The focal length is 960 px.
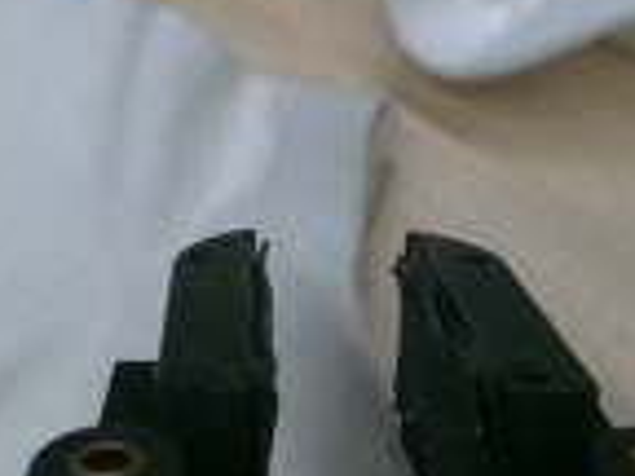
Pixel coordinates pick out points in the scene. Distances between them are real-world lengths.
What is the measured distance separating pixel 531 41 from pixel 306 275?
5.0 cm

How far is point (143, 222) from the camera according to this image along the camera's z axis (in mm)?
147

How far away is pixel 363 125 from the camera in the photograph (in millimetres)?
148

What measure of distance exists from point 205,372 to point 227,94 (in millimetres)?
85

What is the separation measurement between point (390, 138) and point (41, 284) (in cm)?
5.8

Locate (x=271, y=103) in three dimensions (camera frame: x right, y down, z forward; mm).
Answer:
(-8, -21, 151)

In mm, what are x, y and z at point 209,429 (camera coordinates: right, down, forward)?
(-8, 15, 74)

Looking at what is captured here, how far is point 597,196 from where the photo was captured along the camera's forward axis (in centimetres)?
14.5

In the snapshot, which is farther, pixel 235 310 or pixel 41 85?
pixel 41 85

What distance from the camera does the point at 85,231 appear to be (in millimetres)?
147

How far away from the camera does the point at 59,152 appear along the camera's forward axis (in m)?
0.15

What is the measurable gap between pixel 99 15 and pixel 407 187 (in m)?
0.06

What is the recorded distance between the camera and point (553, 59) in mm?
157

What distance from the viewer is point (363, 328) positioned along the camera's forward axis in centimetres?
13.3

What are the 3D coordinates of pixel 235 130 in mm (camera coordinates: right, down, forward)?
(-13, -17, 148)

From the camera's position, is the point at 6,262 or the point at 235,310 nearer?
the point at 235,310

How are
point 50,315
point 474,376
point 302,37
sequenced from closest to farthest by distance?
1. point 474,376
2. point 50,315
3. point 302,37

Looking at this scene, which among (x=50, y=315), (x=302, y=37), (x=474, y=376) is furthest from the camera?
(x=302, y=37)

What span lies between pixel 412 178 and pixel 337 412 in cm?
3.9

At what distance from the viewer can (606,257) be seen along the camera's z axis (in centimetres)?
14.0

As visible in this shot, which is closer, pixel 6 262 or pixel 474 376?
pixel 474 376

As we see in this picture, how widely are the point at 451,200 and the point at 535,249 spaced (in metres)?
0.01

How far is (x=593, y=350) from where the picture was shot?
134 mm
